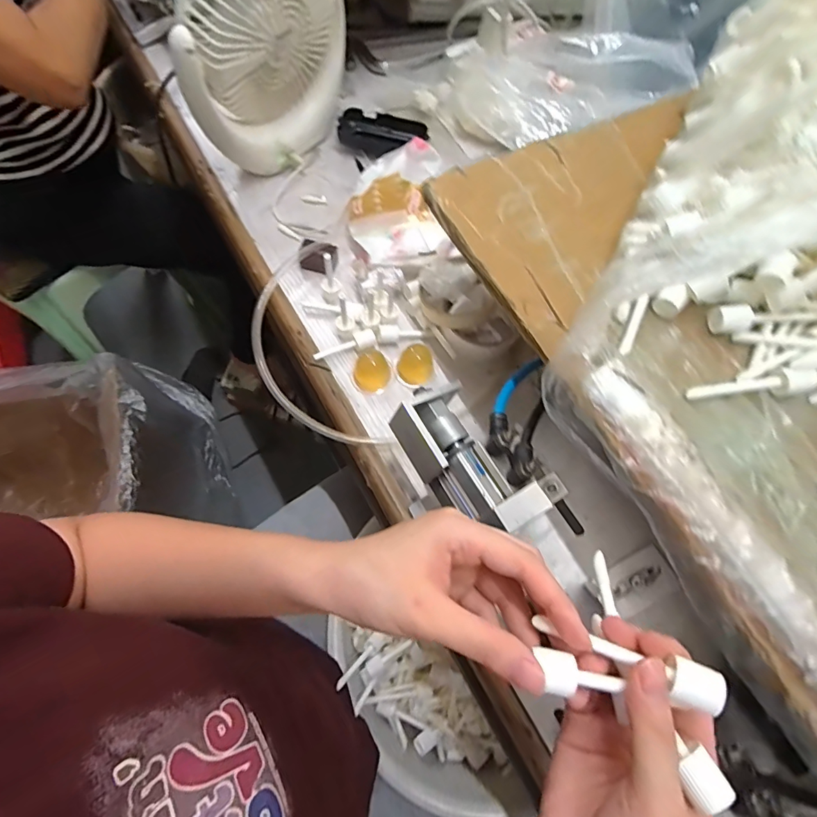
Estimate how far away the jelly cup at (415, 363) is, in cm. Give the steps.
Edge pixels: (415, 343), (415, 387)
True span ≈ 4.4 cm
Span in pixels = 387 - 343 = 44 px
Focal length ≈ 450 px
Depth = focal length · true span / span in pixels = 450 · 4.4 / 44 = 45.0 cm
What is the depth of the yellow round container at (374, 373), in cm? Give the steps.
Edge pixels: (372, 348), (372, 394)
True span ≈ 4.6 cm
Span in pixels = 394 - 348 = 46 px
Depth = focal length · true span / span in pixels = 450 · 4.6 / 46 = 45.0 cm
